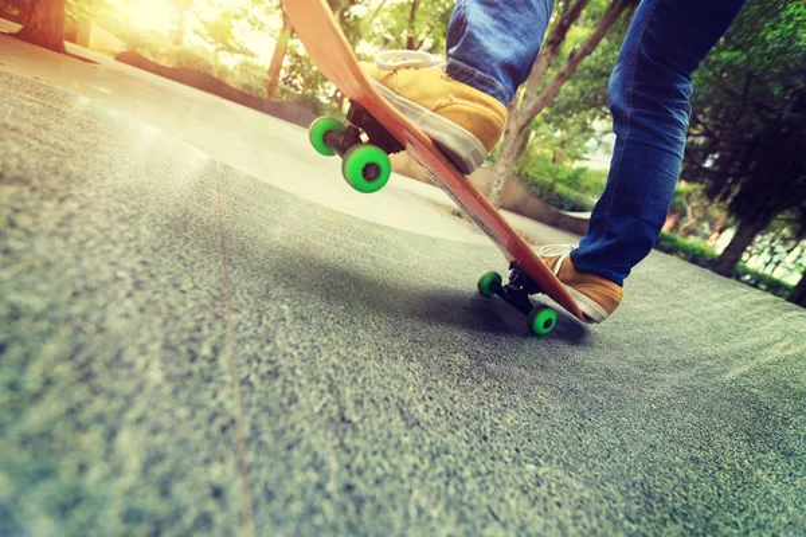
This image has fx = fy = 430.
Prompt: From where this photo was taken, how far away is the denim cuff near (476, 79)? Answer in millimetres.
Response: That's 660 mm.

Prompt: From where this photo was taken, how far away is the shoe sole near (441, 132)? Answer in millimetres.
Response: That's 639 mm.

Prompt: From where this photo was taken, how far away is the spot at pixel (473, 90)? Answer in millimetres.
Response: That's 652 mm.

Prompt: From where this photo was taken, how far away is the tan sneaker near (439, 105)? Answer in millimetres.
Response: That's 651 mm.

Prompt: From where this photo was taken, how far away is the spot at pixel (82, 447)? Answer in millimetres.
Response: That's 276 mm.

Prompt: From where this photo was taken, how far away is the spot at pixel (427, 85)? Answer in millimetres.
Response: That's 662 mm.

